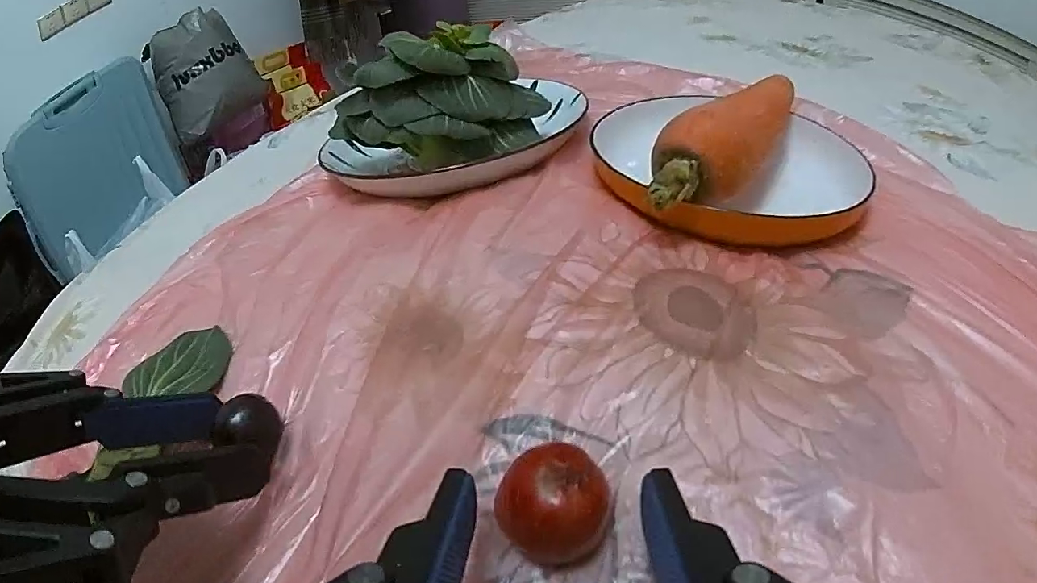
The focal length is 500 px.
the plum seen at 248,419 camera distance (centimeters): 14.6
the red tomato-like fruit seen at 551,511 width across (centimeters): 3.3
